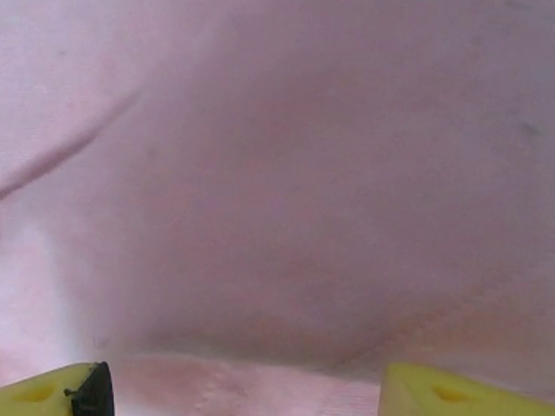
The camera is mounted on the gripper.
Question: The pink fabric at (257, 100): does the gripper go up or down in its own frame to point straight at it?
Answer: up

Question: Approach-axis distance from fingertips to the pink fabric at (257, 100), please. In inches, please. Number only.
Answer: 2.1

